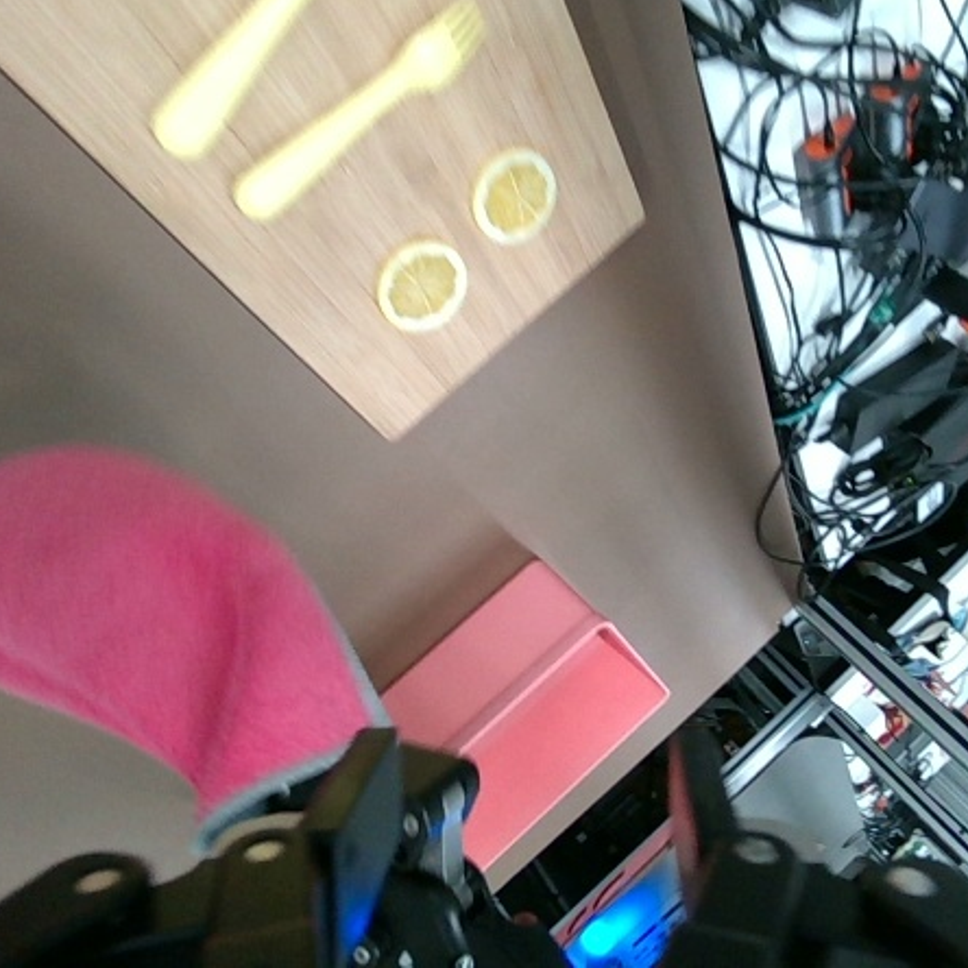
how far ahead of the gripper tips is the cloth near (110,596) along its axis Approximately 12.8 centimetres.
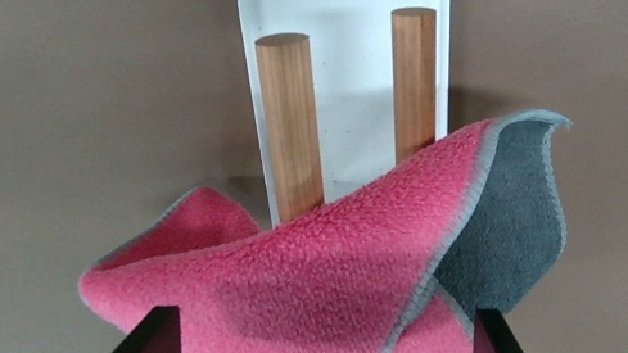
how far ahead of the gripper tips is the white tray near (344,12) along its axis Approximately 9.9 centimetres.
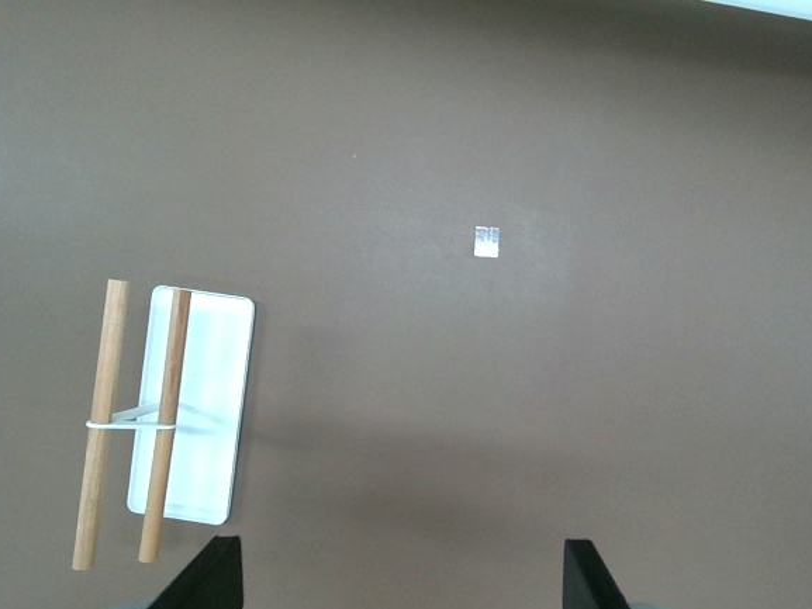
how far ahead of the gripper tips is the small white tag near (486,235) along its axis Approximately 40.8 centimetres.
